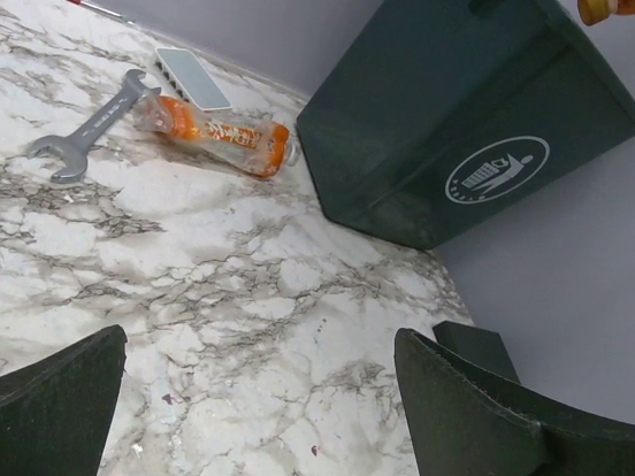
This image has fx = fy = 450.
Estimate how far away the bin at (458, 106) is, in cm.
51.3
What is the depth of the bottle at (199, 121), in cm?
55.0
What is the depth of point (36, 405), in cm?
9.4
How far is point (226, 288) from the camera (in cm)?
45.9
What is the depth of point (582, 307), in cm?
68.4
